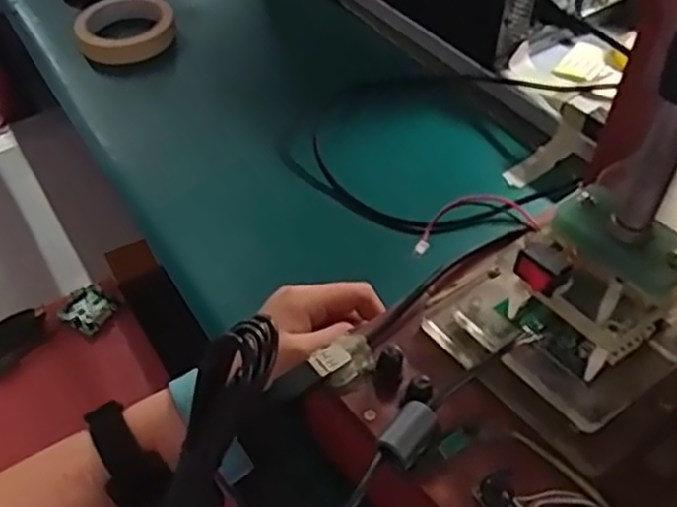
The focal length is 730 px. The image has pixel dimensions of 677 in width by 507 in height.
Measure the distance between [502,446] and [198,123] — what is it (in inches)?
19.99

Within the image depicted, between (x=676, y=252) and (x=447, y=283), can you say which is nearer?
(x=676, y=252)

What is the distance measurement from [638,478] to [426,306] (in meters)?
0.128

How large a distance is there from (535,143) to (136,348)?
452 millimetres

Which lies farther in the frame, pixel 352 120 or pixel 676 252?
pixel 352 120

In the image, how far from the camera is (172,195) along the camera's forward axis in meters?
0.813

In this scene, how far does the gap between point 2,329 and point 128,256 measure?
17.7 cm

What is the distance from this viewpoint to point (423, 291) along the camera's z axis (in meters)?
0.406

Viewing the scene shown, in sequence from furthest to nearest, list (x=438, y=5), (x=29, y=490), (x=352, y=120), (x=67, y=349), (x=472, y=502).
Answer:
1. (x=438, y=5)
2. (x=67, y=349)
3. (x=352, y=120)
4. (x=29, y=490)
5. (x=472, y=502)

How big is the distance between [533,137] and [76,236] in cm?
63.5

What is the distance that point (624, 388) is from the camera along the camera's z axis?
0.355 m

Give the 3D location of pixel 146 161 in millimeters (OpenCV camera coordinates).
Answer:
(-213, -102, 790)

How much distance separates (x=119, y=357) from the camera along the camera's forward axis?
748 mm

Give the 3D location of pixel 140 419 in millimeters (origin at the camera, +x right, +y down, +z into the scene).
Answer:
(-114, 96, 408)

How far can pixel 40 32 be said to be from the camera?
28.97 inches

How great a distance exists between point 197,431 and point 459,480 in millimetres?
128

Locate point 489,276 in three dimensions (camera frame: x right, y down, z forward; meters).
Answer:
(0.080, 0.012, 0.401)

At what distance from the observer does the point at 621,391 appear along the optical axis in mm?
355

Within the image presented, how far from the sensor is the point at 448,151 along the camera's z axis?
60.9 cm

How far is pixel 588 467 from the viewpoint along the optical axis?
34.5 centimetres

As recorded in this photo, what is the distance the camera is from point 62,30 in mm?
724

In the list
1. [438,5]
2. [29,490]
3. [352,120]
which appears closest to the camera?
[29,490]
